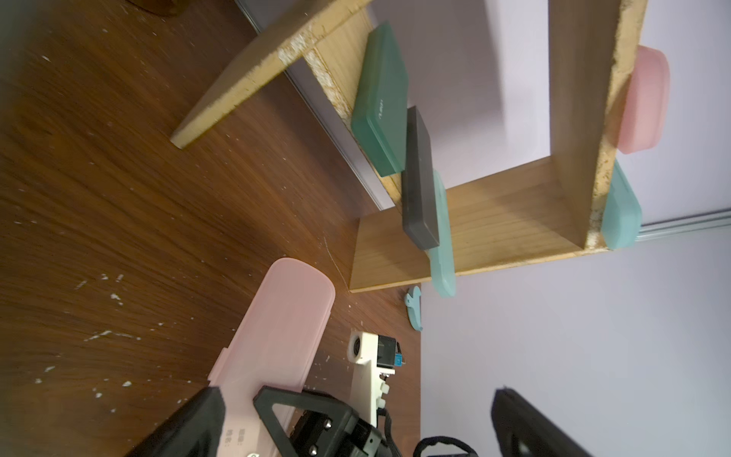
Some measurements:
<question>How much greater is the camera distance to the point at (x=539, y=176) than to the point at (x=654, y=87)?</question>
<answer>257 mm</answer>
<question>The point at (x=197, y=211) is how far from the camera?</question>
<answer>316 mm</answer>
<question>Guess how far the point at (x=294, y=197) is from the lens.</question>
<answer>473 mm</answer>
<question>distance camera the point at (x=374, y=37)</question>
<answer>302 mm</answer>
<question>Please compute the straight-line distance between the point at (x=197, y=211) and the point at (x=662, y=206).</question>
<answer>1067 mm</answer>
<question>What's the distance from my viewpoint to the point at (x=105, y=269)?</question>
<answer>235 mm</answer>
